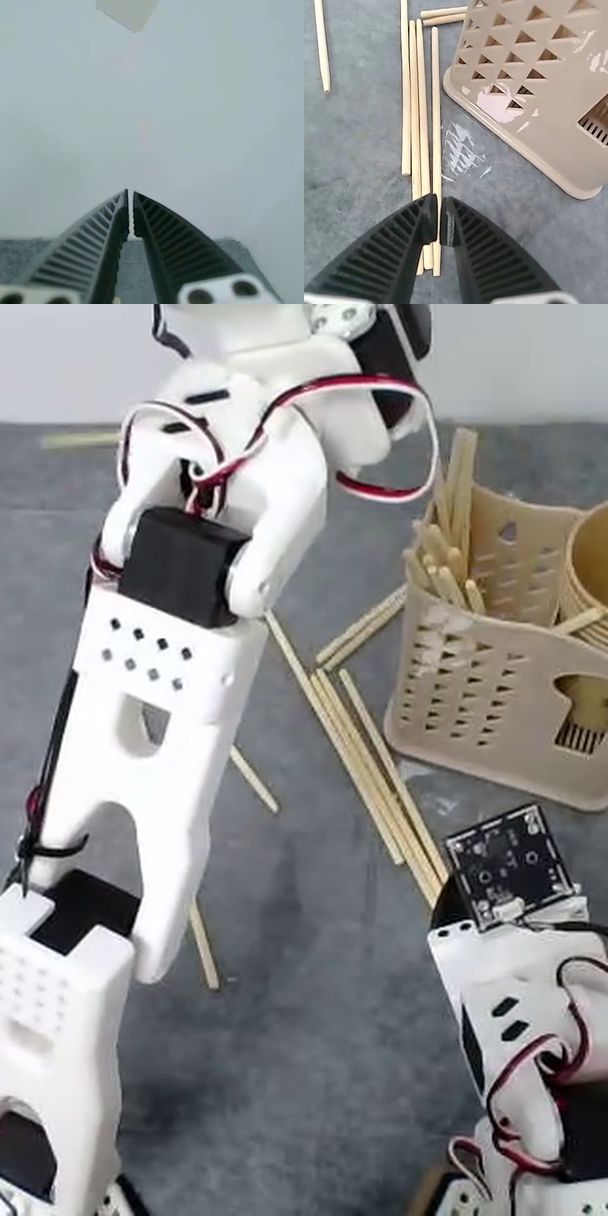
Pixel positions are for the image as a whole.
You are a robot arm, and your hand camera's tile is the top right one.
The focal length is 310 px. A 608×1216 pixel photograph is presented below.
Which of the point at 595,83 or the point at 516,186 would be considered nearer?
the point at 595,83

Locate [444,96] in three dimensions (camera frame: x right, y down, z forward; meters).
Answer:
(-0.009, -0.042, 0.239)

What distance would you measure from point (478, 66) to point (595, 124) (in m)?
0.079

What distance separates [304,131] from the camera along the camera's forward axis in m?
0.206

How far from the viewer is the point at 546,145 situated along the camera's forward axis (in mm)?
209

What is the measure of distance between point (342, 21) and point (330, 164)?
0.403ft

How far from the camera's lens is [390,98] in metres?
0.229

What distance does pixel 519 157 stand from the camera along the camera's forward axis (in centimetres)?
22.8

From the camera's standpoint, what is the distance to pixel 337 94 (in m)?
0.222

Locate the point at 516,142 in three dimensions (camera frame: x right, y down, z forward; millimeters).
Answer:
(44, -7, 226)

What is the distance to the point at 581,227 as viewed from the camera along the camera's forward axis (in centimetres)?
21.3

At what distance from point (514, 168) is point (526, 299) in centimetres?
15.0

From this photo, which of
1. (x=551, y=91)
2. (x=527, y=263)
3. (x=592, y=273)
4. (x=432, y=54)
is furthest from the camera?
(x=432, y=54)

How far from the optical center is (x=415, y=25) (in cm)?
26.2

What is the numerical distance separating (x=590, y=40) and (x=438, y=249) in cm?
13.7

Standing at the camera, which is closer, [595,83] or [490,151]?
[595,83]

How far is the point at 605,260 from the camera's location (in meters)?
0.206
